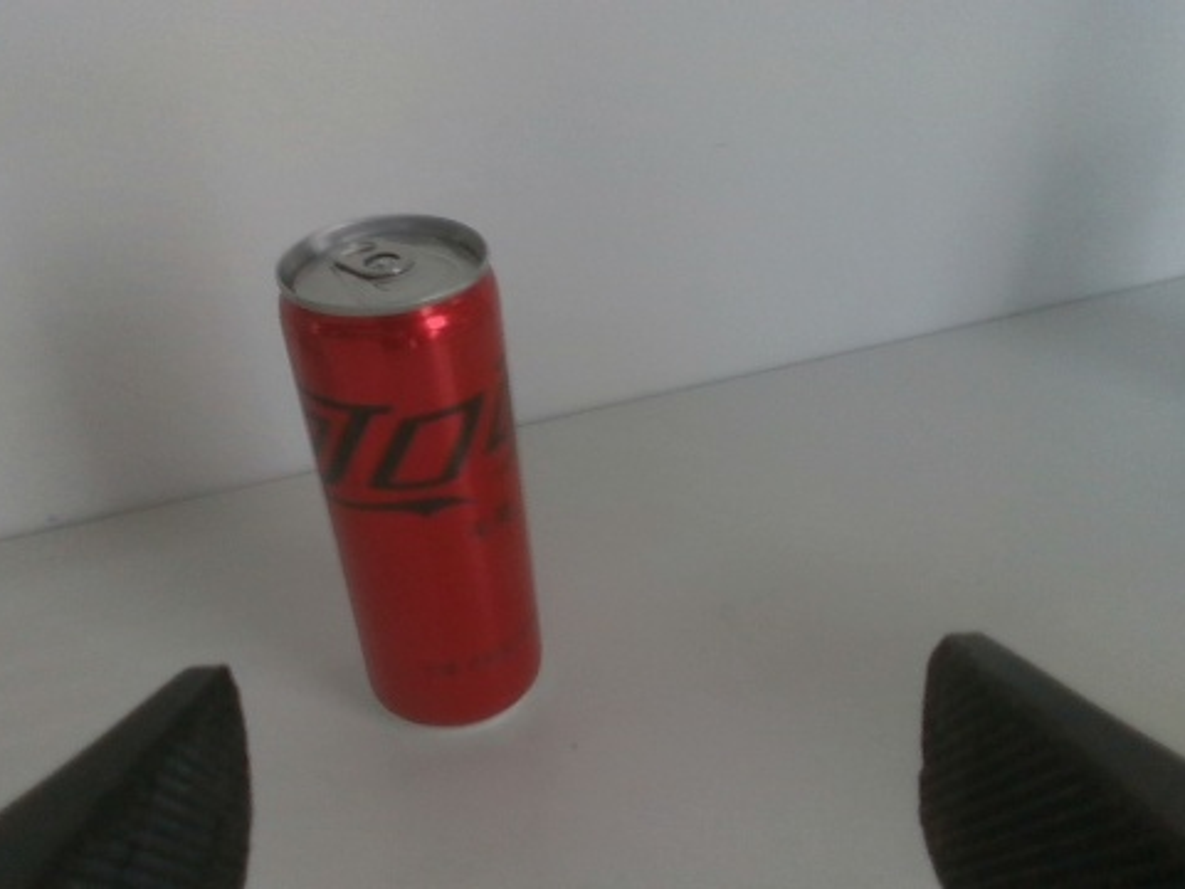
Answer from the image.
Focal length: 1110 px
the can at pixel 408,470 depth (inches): 11.1
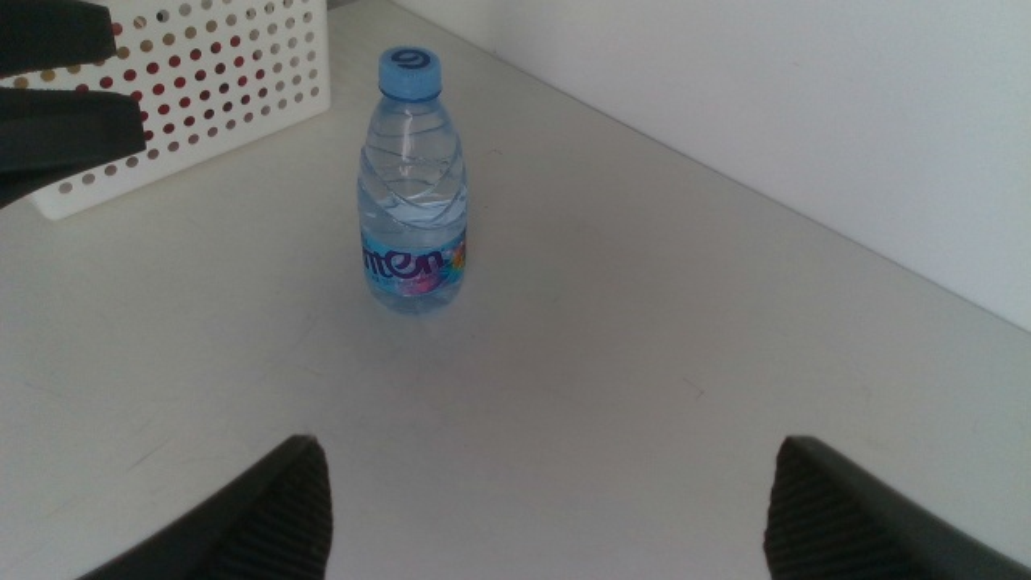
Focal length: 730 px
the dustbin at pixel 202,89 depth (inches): 20.6
